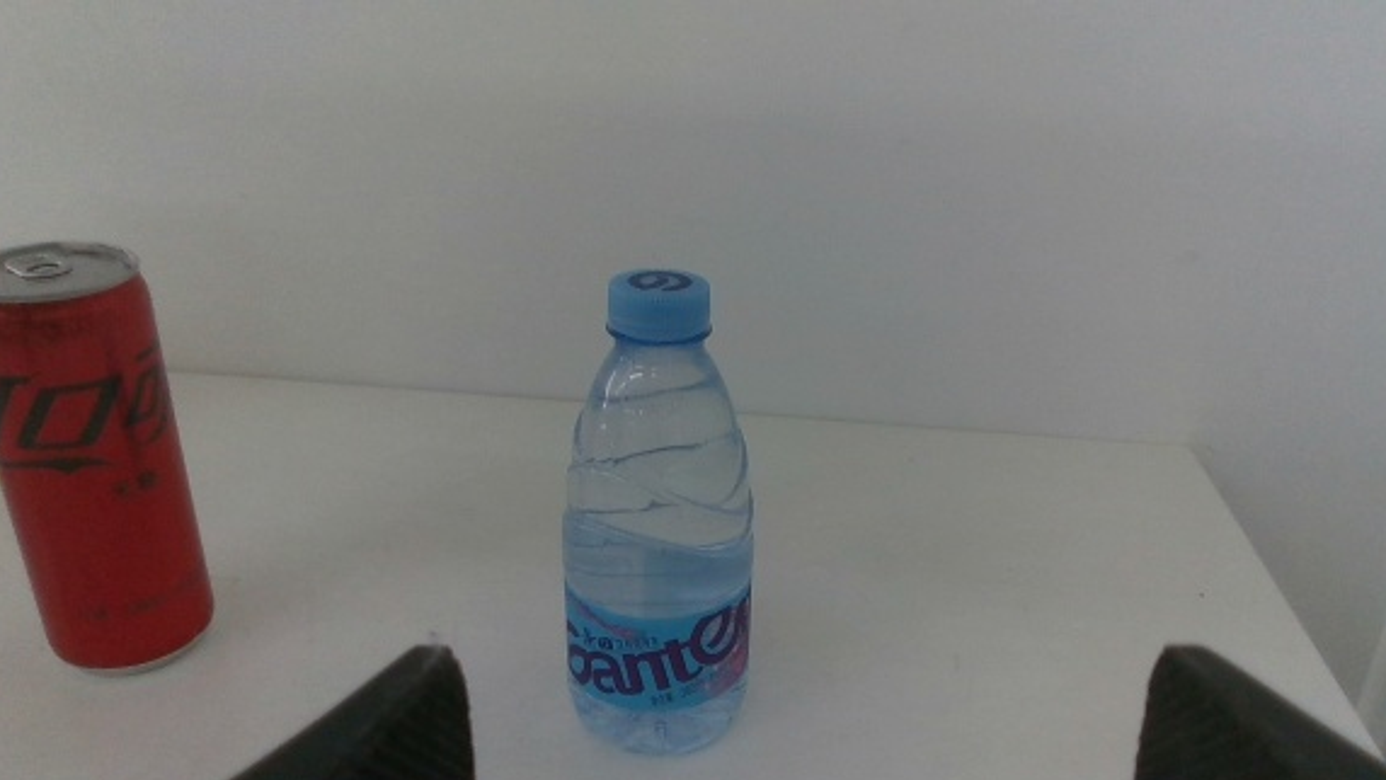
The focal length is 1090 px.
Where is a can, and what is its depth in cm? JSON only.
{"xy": [86, 461], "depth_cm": 36.8}
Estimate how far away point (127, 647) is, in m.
0.40
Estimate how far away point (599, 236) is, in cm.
62.0
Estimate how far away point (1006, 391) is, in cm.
63.6
